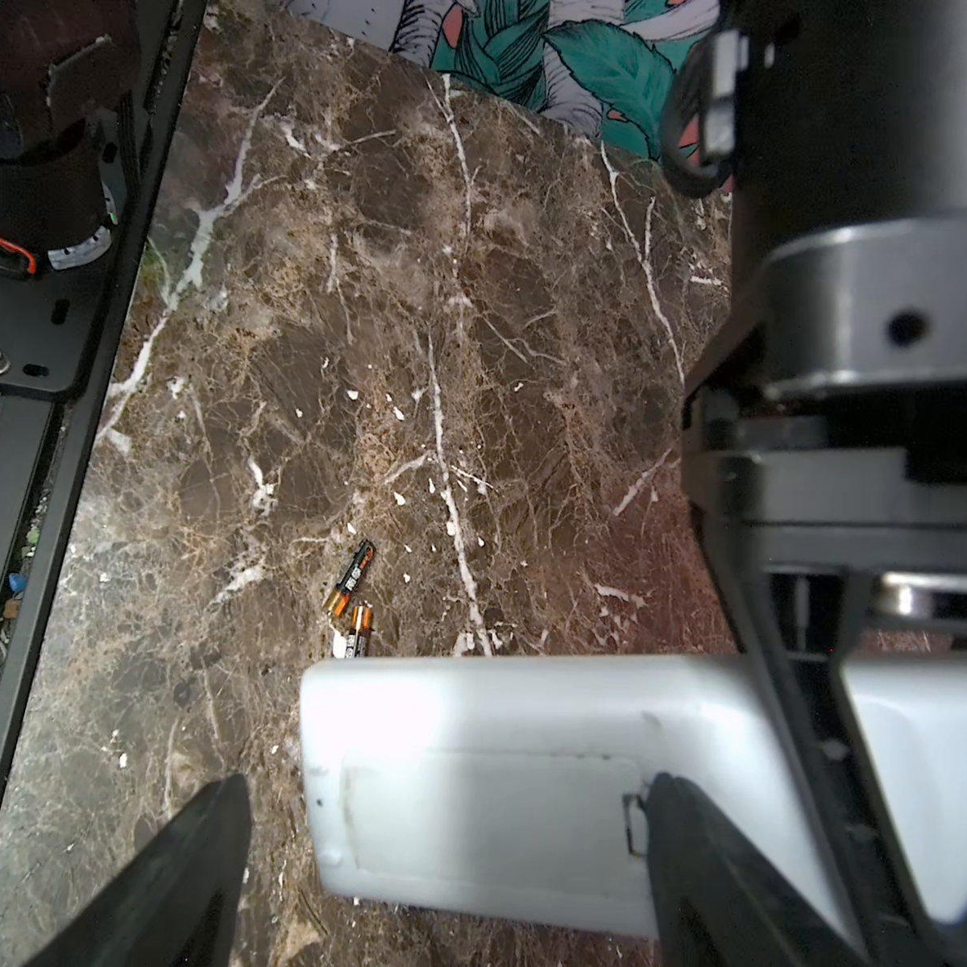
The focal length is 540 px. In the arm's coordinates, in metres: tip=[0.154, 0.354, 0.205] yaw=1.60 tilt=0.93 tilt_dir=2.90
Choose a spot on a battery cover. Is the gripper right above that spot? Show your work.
Battery cover: at (494, 803)
Going straight down, the gripper lands at: (409, 804)
Error right in the image ≈ 0.014 m
Error up in the image ≈ 0.001 m
Image right, in the arm's axes = (cos(yaw), sin(yaw)) = (cos(1.60), sin(1.60)) = (-0.029, 1.000)
Image up, in the arm's axes = (-sin(yaw), cos(yaw)) = (-1.000, -0.029)
Move = error right * image right + error up * image up = 0.014 * (-0.029, 1.000) + 0.001 * (-1.000, -0.029) = (-0.001, 0.014) m
New position = tip + move = (0.154, 0.354) + (-0.001, 0.014) = (0.153, 0.368) m
Distance to move = sqrt((-0.001)^2 + 0.014^2) = 0.014 m
Lined up (within 0.02 m)? 0.014 < 0.02, so yes
